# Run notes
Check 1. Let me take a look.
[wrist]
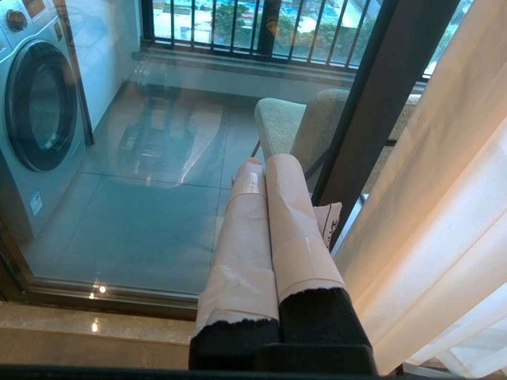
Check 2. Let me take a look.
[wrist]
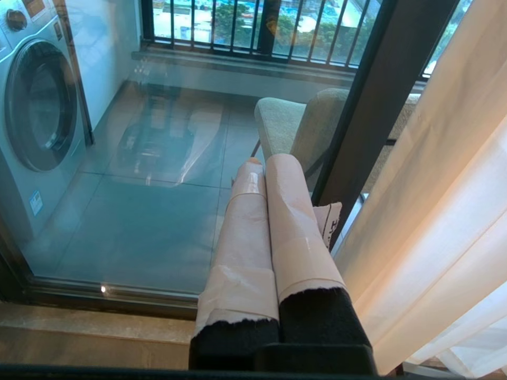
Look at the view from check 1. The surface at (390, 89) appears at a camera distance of 35 inches.
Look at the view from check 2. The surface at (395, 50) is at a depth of 32 inches.
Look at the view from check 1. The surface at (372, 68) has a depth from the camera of 34 inches.
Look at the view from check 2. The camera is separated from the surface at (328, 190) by 43 inches.
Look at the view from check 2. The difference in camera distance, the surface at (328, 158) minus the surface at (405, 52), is 8 inches.
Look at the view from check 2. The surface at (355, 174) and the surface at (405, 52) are 14 inches apart.
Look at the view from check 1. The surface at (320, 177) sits 42 inches from the camera.
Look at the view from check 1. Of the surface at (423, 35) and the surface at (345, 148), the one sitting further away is the surface at (345, 148).
